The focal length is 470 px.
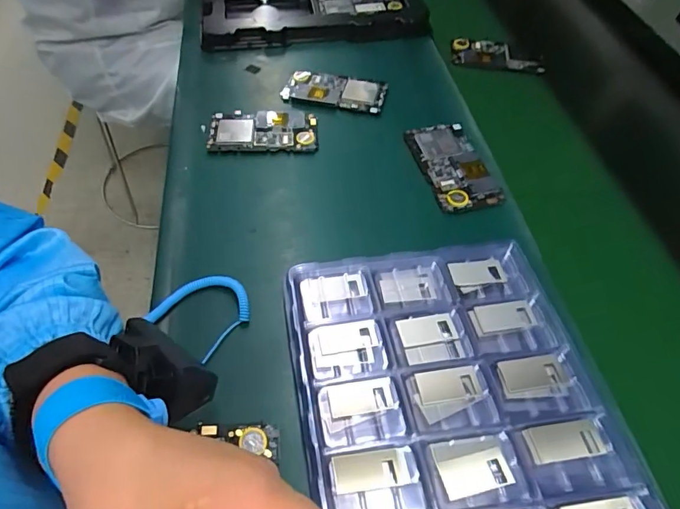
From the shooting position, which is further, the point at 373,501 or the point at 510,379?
the point at 510,379

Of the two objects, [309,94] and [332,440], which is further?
[309,94]

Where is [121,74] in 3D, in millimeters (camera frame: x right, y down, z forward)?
(-407, -336, 811)

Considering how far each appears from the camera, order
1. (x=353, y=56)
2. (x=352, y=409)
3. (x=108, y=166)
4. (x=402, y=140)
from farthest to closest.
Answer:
1. (x=108, y=166)
2. (x=353, y=56)
3. (x=402, y=140)
4. (x=352, y=409)

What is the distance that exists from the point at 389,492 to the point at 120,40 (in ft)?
2.826

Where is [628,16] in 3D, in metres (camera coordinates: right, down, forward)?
(0.425, -0.358, 0.742)

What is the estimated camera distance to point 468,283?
1.323ft

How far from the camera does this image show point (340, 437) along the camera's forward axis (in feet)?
1.068

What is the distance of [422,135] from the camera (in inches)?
21.44

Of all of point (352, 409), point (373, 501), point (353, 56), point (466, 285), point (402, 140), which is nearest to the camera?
point (373, 501)

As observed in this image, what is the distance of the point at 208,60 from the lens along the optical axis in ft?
2.022

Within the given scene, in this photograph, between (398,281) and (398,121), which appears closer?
(398,281)

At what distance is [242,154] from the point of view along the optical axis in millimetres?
517

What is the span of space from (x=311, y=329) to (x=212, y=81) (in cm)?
39.3

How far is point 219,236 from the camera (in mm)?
454

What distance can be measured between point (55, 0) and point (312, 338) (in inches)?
31.01

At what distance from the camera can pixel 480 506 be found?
1.000 ft

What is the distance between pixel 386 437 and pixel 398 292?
11.7 centimetres

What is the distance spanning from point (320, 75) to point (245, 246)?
0.916 feet

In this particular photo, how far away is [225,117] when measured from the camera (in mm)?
544

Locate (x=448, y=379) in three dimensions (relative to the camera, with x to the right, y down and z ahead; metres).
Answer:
(0.076, 0.090, 0.352)

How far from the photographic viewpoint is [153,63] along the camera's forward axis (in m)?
0.823

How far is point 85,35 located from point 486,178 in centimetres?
74.7
